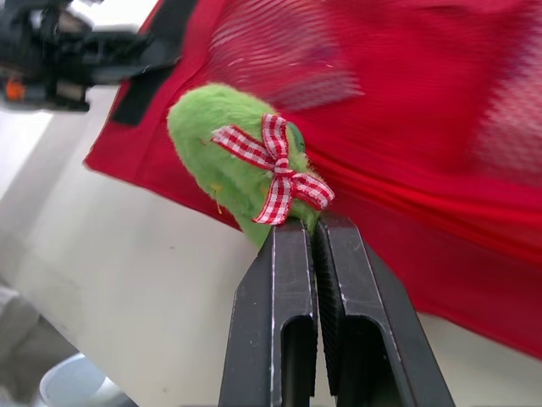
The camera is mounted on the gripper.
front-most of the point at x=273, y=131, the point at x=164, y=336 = The point at x=273, y=131
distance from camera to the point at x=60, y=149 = 317 mm
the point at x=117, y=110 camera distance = 205 mm
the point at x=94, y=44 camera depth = 195 mm
